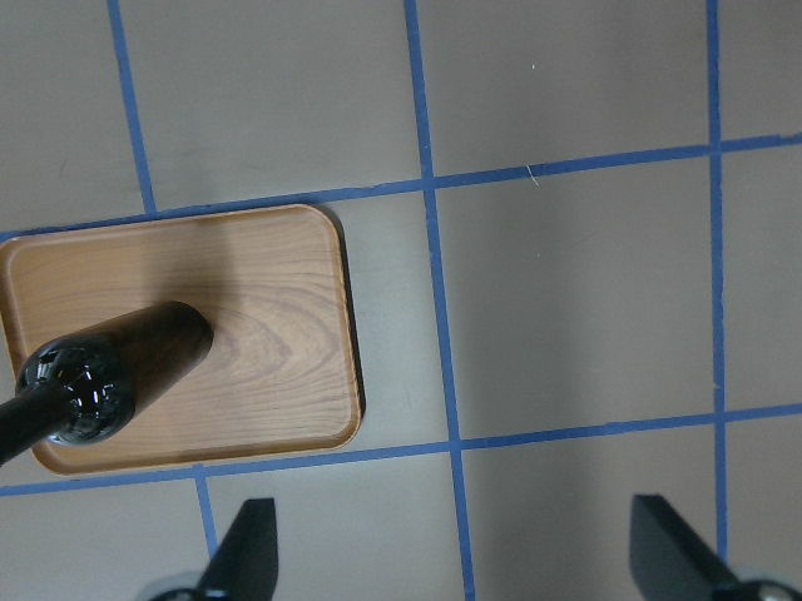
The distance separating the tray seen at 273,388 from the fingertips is 393 mm.
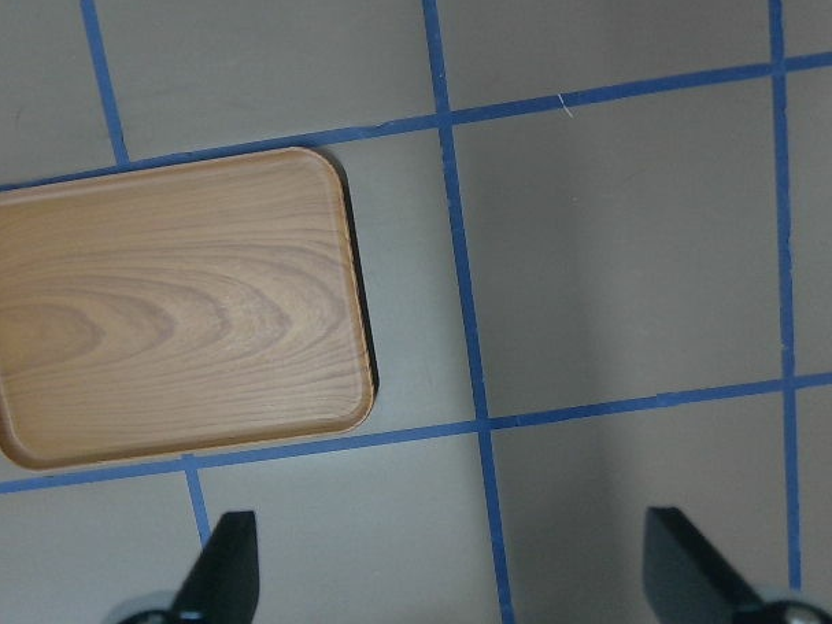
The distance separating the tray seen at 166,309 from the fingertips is 390 mm.
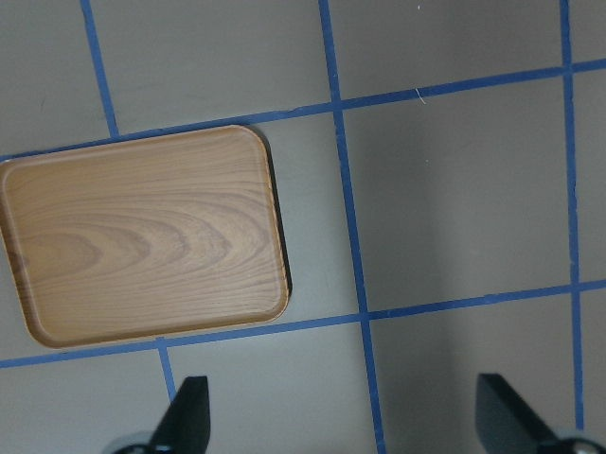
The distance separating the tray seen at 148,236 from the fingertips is 389 mm.
